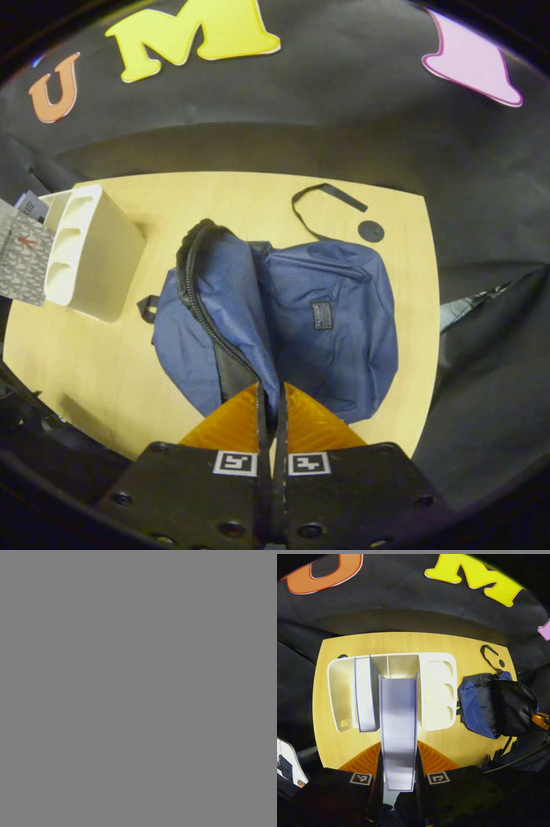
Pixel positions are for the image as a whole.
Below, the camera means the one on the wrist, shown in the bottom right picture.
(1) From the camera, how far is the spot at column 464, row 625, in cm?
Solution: It's roughly 45.0 cm from the lens.
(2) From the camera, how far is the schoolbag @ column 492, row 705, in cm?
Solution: It's roughly 51.4 cm from the lens.
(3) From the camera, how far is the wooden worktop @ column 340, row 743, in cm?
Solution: It's roughly 40.4 cm from the lens.
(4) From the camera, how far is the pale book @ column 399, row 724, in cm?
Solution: It's roughly 11.1 cm from the lens.
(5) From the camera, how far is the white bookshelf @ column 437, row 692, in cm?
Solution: It's roughly 32.4 cm from the lens.
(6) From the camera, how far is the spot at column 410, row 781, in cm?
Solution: It's roughly 10.4 cm from the lens.
